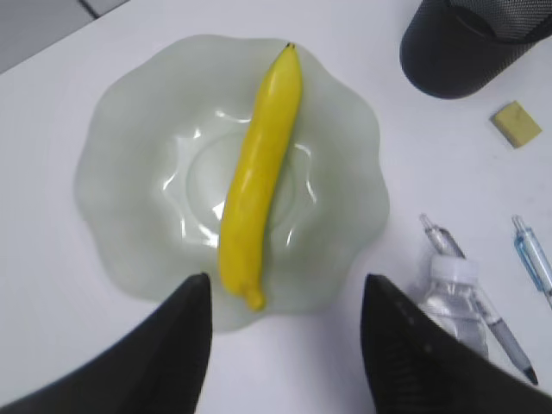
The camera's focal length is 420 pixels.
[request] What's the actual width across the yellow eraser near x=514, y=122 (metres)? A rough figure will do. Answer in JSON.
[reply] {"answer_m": 0.03}
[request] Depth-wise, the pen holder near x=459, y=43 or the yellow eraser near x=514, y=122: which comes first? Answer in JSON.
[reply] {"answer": "pen holder"}
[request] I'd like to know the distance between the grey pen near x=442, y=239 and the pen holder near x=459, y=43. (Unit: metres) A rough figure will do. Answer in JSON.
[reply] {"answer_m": 0.15}
